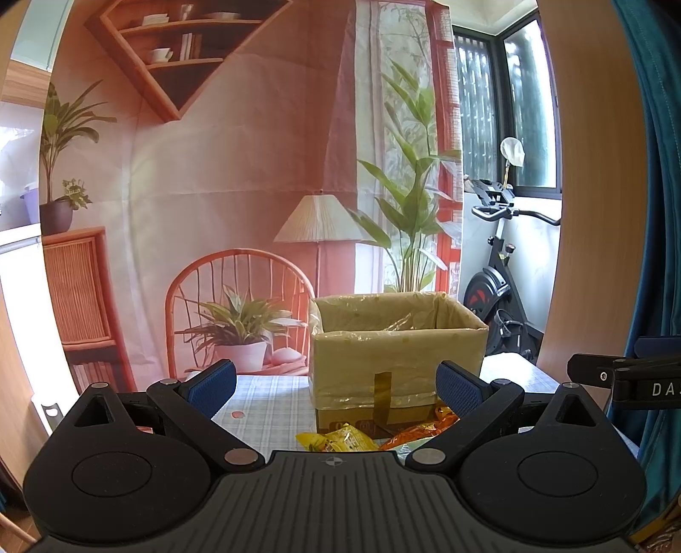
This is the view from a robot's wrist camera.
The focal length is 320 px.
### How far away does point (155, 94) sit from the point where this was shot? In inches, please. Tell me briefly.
From where the picture was taken, point (155, 94) is about 23.4 in away.

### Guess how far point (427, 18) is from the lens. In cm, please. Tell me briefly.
Point (427, 18) is at a depth of 78.2 cm.

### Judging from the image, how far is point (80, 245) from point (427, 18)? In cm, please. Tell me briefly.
The actual distance between point (80, 245) and point (427, 18) is close to 127.2 cm.

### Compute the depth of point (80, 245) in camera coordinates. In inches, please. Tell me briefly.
Point (80, 245) sits 23.8 in from the camera.

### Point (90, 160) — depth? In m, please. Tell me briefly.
The camera sees point (90, 160) at a depth of 0.572 m.

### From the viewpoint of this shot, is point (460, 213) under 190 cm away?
yep

